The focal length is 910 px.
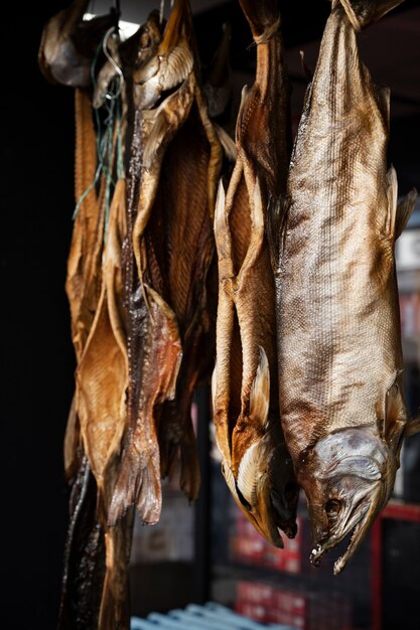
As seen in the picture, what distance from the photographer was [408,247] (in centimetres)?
424

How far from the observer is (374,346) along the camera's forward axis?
5.39 feet

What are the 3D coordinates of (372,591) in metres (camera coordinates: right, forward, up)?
(0.75, 4.21, -1.27)

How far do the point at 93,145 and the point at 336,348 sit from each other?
1.19 meters

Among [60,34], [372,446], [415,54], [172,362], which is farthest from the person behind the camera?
[415,54]

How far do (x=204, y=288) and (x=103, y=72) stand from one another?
2.37ft

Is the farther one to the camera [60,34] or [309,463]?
[60,34]

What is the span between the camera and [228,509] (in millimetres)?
4789

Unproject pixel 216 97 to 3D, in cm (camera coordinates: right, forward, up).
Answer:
(1, 224, 54)

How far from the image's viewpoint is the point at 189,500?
88.7 inches

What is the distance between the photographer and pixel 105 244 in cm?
243

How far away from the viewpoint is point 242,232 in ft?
6.23

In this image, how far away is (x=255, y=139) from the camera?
73.9 inches

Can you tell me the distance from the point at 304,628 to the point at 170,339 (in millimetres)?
2789

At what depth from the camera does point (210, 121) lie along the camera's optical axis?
2.16 metres

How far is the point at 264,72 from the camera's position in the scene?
188cm

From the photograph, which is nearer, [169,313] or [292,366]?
[292,366]

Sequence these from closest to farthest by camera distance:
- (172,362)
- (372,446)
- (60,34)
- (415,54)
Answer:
(372,446) → (172,362) → (60,34) → (415,54)

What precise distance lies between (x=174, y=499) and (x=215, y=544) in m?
0.40

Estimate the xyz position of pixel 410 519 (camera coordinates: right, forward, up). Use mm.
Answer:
(893, 4074, -913)

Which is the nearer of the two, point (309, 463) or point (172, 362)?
point (309, 463)

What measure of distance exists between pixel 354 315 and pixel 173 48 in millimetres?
889

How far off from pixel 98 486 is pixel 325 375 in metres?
0.88
